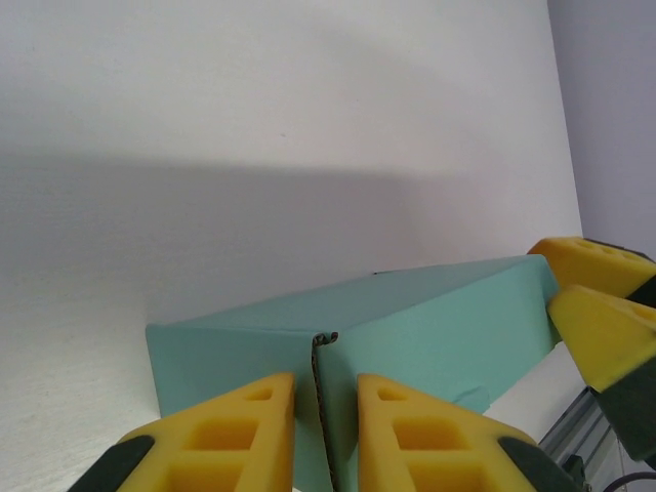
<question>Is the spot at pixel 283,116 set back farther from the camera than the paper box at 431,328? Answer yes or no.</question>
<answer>yes</answer>
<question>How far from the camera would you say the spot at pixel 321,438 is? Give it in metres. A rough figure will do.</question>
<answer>Estimated at 0.09 m.</answer>
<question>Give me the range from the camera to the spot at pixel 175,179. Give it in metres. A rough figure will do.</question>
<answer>Its depth is about 0.17 m.</answer>
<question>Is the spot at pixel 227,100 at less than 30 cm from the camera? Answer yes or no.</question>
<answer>yes</answer>
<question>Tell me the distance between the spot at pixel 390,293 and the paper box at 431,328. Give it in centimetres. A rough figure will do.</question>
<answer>About 3 cm.</answer>
